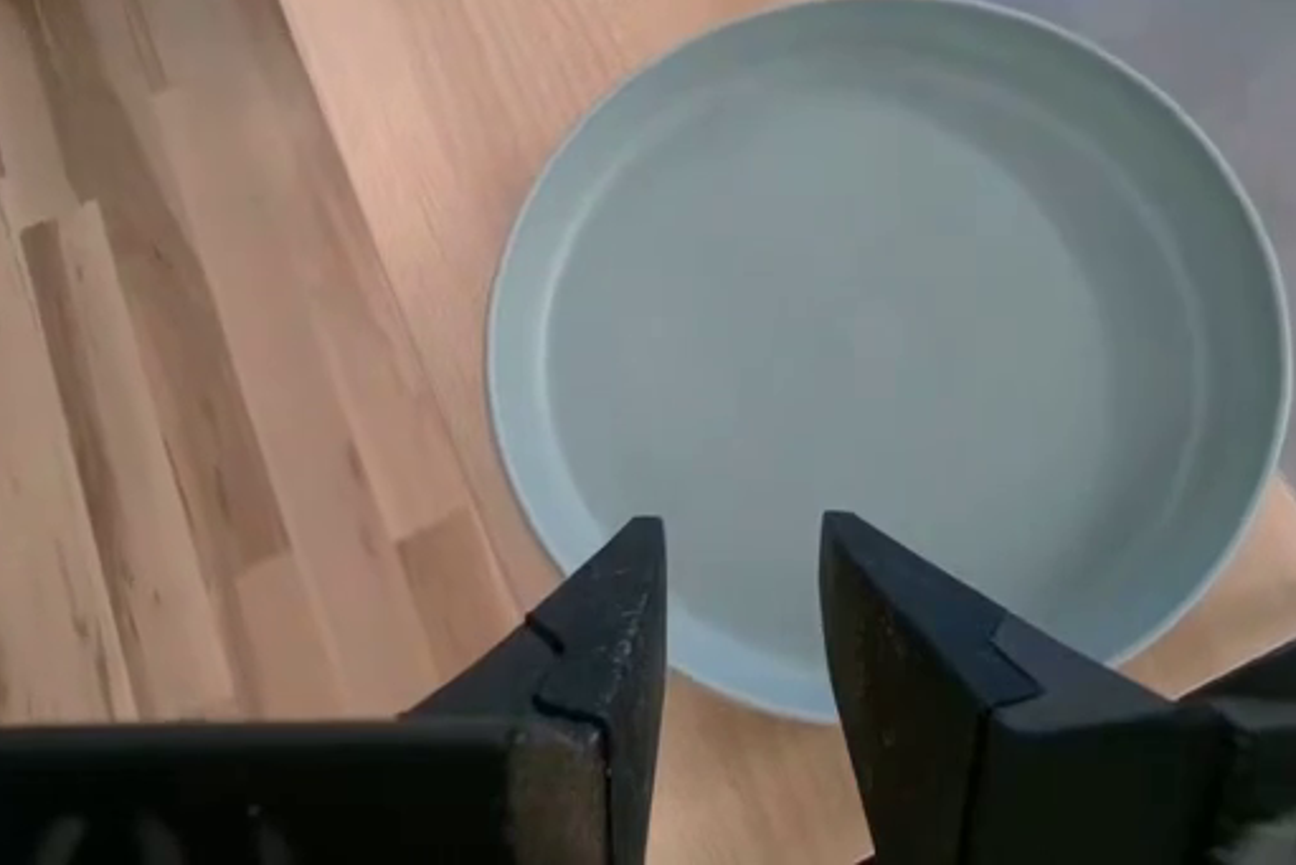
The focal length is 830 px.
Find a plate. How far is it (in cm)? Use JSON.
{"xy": [891, 292], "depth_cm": 22.1}
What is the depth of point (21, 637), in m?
0.379
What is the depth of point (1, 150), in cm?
45.8
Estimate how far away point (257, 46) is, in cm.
46.5
